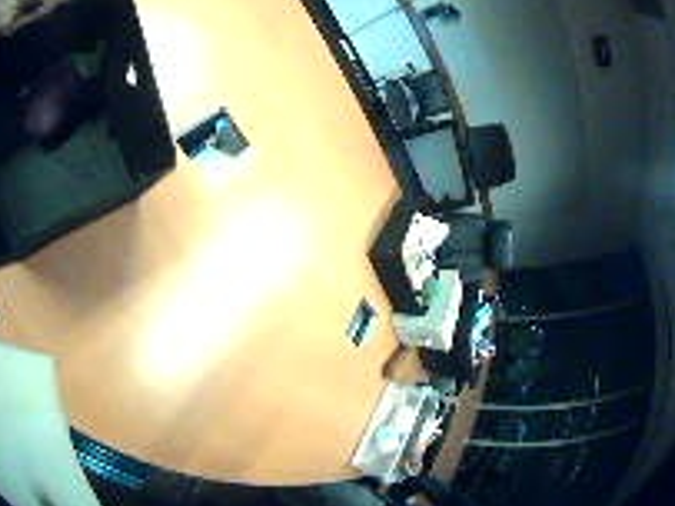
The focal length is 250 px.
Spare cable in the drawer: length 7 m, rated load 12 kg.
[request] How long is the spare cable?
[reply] 7 m
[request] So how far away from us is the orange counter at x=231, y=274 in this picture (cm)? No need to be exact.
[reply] About 55 cm.
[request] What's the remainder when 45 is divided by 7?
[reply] The remainder is 3, since 7 times 6 is 42.
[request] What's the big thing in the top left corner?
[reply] It's a dark, open-topped bin or box, only partly in frame.
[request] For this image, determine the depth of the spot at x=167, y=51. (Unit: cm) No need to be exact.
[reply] About 35 cm.
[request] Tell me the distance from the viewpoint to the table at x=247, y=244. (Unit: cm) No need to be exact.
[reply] About 58 cm.
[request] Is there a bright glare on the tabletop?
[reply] Yes, there is.
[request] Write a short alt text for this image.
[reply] A tilted, wide-angle view of a light orange-brown tabletop with a dark bin on it and clutter along the far edge.
